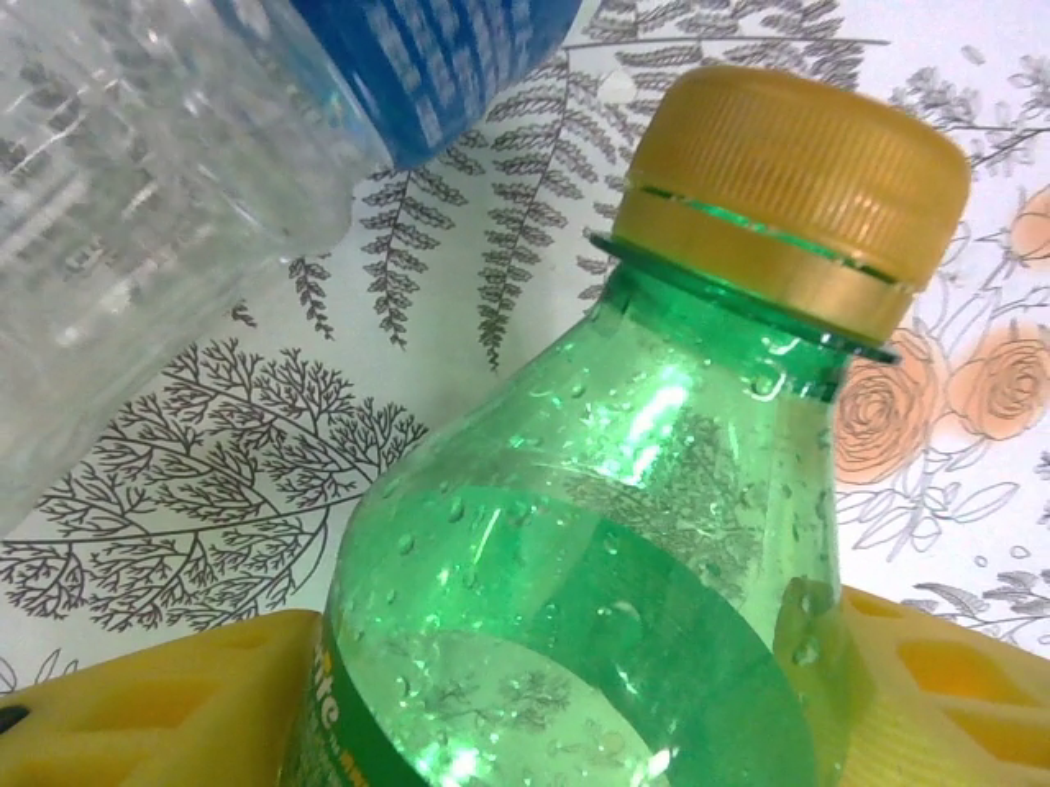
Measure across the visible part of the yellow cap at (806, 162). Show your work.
True span ≈ 1.8 cm
Endpoints: (754, 292), (837, 89)
Apparent span = √((837 - 754)² + (292 - 89)²) = 219 px
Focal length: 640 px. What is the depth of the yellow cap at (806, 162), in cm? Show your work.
Distance = focal length · true span / apparent span = 640 · 1.8 / 219 = 5.3 cm
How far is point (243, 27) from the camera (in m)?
0.10
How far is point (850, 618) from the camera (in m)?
0.07
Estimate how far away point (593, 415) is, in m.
0.06
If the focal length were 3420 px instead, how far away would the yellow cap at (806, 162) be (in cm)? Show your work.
Distance = focal length · true span / apparent span = 3420 · 1.8 / 219 = 28.1 cm
